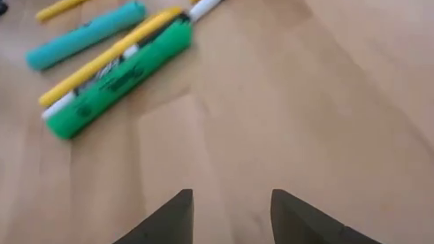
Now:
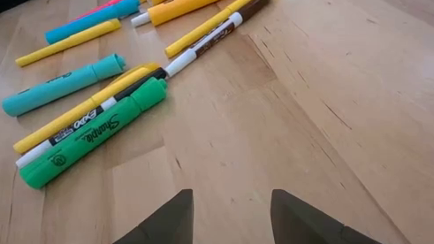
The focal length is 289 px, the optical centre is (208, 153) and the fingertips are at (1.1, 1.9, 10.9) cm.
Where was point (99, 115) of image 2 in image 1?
[122, 63]
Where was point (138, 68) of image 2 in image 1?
[160, 13]
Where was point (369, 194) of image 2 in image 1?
[431, 148]
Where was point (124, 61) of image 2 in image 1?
[144, 6]
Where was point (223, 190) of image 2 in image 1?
[255, 138]
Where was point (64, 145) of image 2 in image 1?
[88, 95]
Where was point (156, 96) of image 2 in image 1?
[180, 42]
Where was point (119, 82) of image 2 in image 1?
[141, 29]
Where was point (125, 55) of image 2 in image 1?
[146, 1]
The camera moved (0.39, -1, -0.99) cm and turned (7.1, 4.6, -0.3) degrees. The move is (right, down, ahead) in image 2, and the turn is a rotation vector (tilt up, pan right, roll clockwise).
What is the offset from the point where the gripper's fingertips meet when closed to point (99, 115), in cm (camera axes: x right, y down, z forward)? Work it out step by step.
Match in image 1: (122, 63)
Lens distortion: small
Corrected for the turn = (122, 63) rotated by (-7.1, -4.6, 0.3) degrees = (100, 99)
Parallax in y = 99 - 115 = -16 px
Pixels from centre = 99 - 153 = -54 px
Depth = (focal length * move down - pixels from centre * move ahead) / parallax = (289 * (-1) - (-54) * (-0.99)) / (-16) = (-289 - 53.46) / (-16) = -342.46 / (-16) = 21.4 cm
Right of the camera = (x - centre x) * depth / focal length = (99 - 208) * 21.4 / 289 = -8.1 cm
Down from the camera = (y - centre y) * depth / focal length = (115 - 153) * 21.4 / 289 = -2.8 cm
From the fingertips = (right, down, depth) - fingertips = (-8.1, -2.8, 21.4) - (1.1, 1.9, 10.9) = (-9.2, -4.7, 10.5) cm
Between the fingers? no
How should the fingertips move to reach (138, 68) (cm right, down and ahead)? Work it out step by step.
Match in image 1: (160, 13)
Lens distortion: small
Corrected for the turn = (160, 13) rotated by (-7.1, -4.6, 0.3) degrees = (139, 53)
Parallax in y = 53 - 68 = -15 px
Pixels from centre = 53 - 153 = -100 px
Depth = (focal length * move down - pixels from centre * move ahead) / parallax = (289 * (-1) - (-100) * (-0.99)) / (-15) = (-289 - 99) / (-15) = -388 / (-15) = 25.9 cm
Right of the camera = (x - centre x) * depth / focal length = (138 - 208) * 25.9 / 289 = -6.3 cm
Down from the camera = (y - centre y) * depth / focal length = (68 - 153) * 25.9 / 289 = -7.6 cm
From the fingertips = (right, down, depth) - fingertips = (-6.3, -7.6, 25.9) - (1.1, 1.9, 10.9) = (-7.4, -9.5, 15.0) cm
Between the fingers? no
